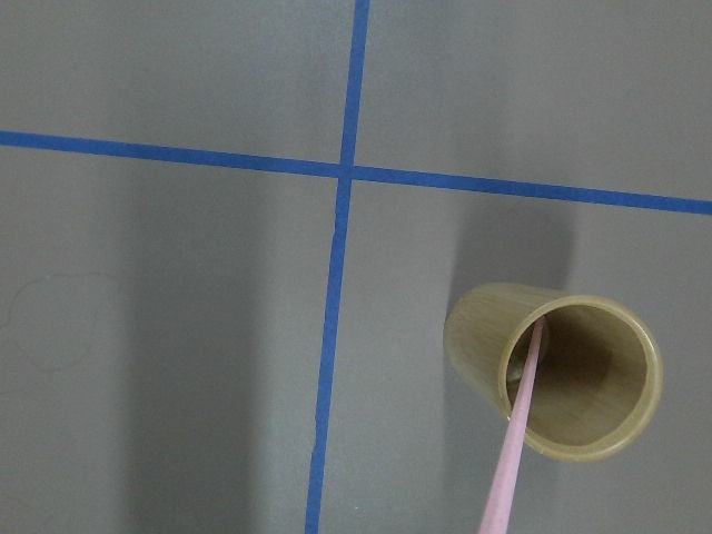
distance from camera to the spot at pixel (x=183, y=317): 367 mm
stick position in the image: (x=514, y=439)
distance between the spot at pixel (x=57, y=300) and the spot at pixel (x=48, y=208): 65 mm
